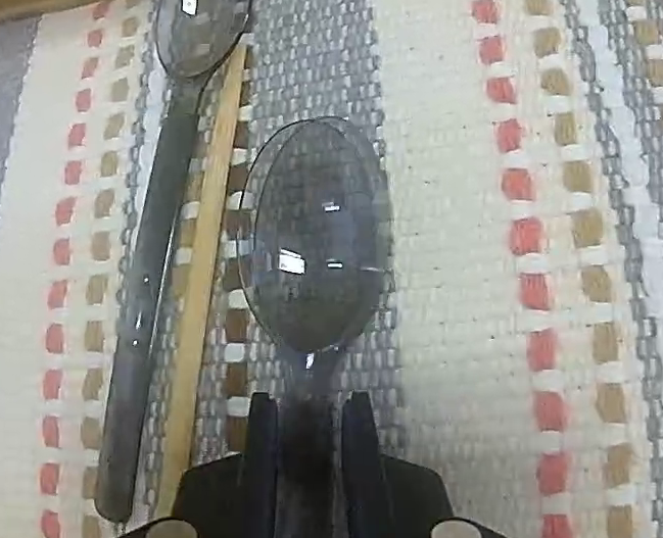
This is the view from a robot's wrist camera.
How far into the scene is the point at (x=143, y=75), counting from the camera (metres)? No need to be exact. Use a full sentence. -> The depth of the point at (x=143, y=75) is 0.18m.
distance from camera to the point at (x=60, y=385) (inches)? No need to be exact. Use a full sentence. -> The distance from the camera to the point at (x=60, y=385) is 6in.
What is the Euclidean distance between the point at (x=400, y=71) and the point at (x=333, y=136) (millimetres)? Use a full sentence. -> The straight-line distance between the point at (x=400, y=71) and the point at (x=333, y=136) is 25mm.
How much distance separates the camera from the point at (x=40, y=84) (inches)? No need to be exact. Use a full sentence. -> Along the camera's viewing axis, the point at (x=40, y=84) is 8in out.
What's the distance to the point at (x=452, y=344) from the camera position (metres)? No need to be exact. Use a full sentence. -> Measured from the camera, the point at (x=452, y=344) is 0.13m away.
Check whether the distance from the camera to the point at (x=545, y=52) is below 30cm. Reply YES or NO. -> YES
